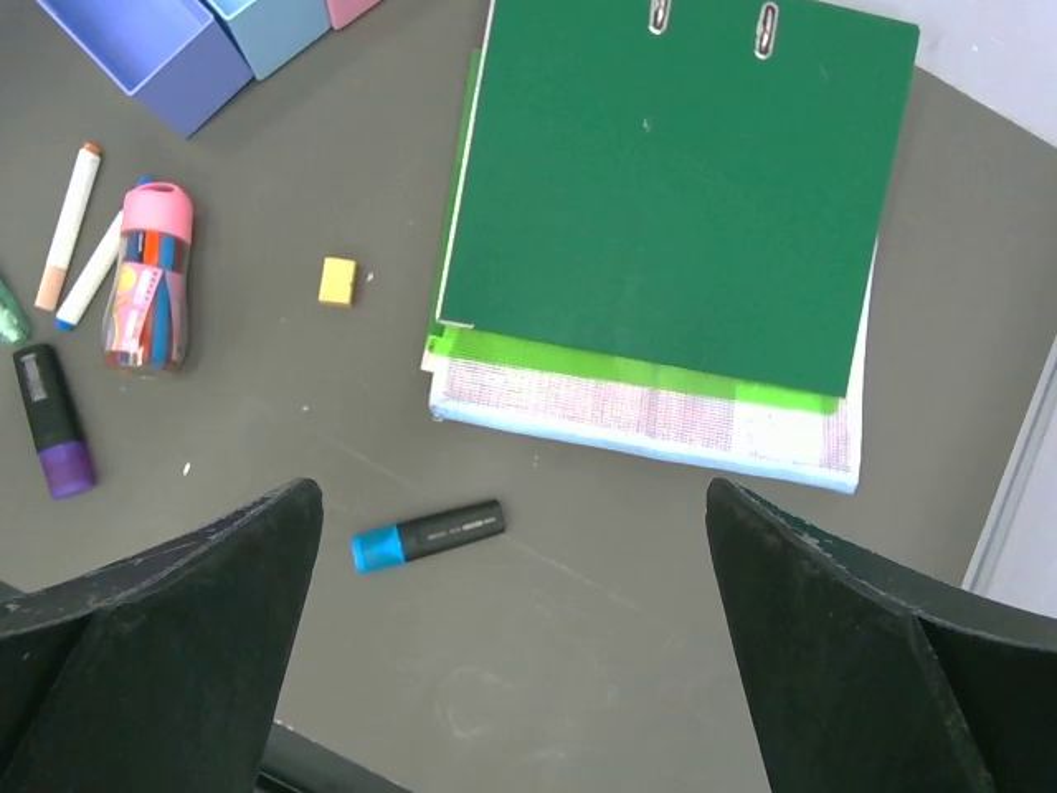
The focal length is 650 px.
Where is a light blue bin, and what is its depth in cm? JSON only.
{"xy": [270, 32], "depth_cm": 45.4}
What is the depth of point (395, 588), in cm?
45.4
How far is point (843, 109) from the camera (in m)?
0.48
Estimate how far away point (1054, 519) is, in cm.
50.8
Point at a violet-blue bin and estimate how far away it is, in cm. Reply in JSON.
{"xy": [170, 78], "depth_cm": 42.0}
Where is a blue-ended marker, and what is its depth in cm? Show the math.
Position in the image: (390, 546)
Endpoints: (354, 556), (503, 516)
Span in the image = sqrt((503 - 354)^2 + (556 - 516)^2) = 154 px
True span: about 10.4 cm
Depth = focal length * true span / span in the image = 650 * 10.4 / 154 = 43.9 cm
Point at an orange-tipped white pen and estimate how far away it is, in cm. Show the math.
Position in the image: (68, 227)
Endpoints: (43, 309), (92, 145)
Span in the image = sqrt((92 - 43)^2 + (309 - 145)^2) = 171 px
True span: about 12.4 cm
Depth = focal length * true span / span in the image = 650 * 12.4 / 171 = 47.1 cm
